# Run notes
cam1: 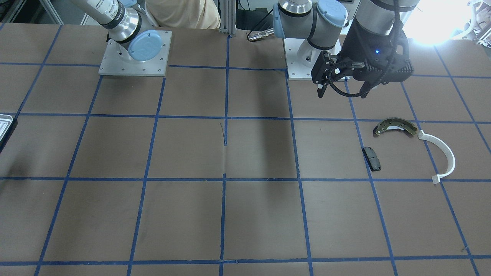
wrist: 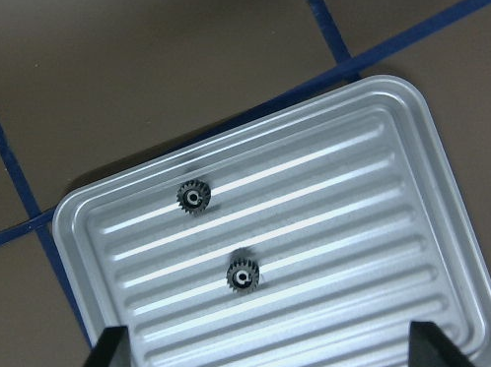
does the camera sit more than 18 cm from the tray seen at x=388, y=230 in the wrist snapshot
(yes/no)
yes
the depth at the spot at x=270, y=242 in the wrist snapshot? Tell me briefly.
31.0 cm or so.
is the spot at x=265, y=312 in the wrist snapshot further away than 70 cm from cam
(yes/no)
no
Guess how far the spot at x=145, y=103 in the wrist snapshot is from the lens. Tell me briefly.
The camera is 31.5 cm from the spot at x=145, y=103 in the wrist snapshot.
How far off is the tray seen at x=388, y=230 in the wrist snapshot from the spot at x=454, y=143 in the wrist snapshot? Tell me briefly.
6.9 cm
